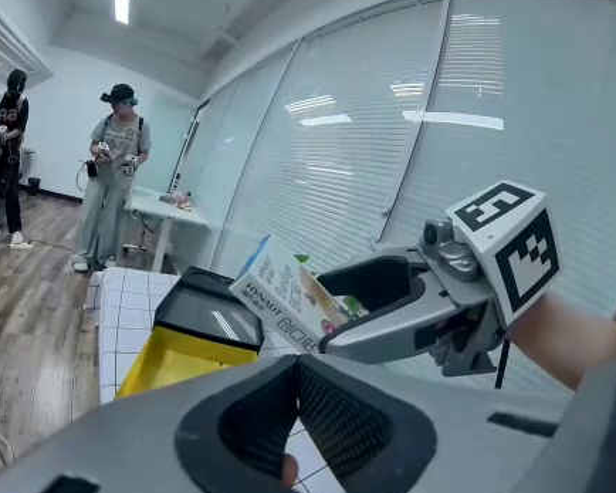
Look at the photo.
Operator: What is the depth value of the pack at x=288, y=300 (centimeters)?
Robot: around 14.5 centimeters
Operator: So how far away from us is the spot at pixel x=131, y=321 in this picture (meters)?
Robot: around 0.338 meters
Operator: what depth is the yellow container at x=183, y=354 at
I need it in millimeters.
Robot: around 338 millimeters
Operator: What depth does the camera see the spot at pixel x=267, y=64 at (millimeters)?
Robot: around 1625 millimeters
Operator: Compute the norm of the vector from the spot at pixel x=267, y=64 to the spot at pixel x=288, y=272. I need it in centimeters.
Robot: around 226.8 centimeters
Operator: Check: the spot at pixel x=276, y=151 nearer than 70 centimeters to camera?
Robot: no
